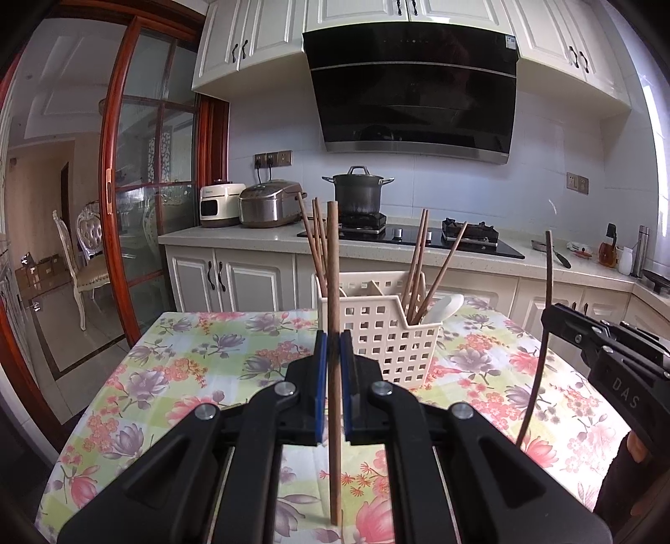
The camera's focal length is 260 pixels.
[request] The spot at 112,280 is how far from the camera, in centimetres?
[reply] 92.8
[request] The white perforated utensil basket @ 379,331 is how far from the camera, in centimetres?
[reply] 28.1
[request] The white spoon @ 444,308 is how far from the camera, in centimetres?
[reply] 29.5
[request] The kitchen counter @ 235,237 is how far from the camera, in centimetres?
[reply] 95.8
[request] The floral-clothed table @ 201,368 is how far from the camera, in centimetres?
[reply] 35.1
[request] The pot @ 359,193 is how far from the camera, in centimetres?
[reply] 95.6
